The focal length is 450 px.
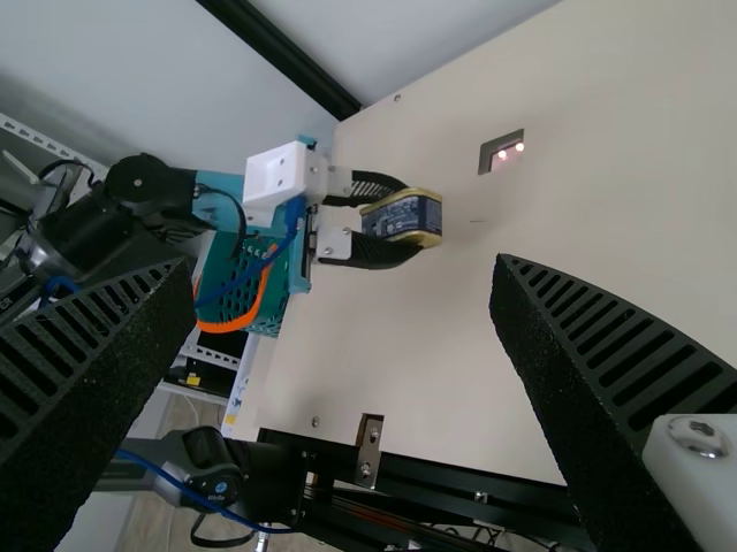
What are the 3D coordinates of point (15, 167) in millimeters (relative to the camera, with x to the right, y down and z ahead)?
(-935, -287, 1180)

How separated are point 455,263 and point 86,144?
1.211 metres

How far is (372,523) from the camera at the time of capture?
50.6 centimetres

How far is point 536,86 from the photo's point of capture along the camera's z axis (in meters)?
0.576

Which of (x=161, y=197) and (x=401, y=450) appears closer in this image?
(x=161, y=197)

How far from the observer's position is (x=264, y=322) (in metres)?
0.806

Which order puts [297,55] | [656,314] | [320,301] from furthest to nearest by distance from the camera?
[297,55] → [320,301] → [656,314]

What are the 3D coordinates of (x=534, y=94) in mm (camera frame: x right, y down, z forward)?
(211, -231, 572)

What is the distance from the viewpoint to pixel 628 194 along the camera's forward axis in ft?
1.427

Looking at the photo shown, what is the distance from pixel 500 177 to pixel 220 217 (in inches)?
13.32

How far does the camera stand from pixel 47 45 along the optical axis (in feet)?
3.057

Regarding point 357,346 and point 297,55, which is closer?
point 357,346

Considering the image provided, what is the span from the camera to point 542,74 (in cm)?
57.6

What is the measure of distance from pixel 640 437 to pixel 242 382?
1.319m

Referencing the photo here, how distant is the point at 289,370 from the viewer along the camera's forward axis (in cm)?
71.0

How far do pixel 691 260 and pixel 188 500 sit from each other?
53.0 centimetres

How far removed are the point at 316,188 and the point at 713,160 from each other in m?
0.347

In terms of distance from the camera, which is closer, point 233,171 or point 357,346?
point 357,346

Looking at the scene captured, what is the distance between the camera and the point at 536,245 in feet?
1.592

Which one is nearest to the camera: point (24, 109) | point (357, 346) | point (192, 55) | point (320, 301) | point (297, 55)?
point (357, 346)

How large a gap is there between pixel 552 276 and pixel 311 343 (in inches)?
24.42

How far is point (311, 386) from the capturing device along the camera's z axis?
656 millimetres

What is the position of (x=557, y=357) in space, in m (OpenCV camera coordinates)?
(0.036, 0.015, 0.085)
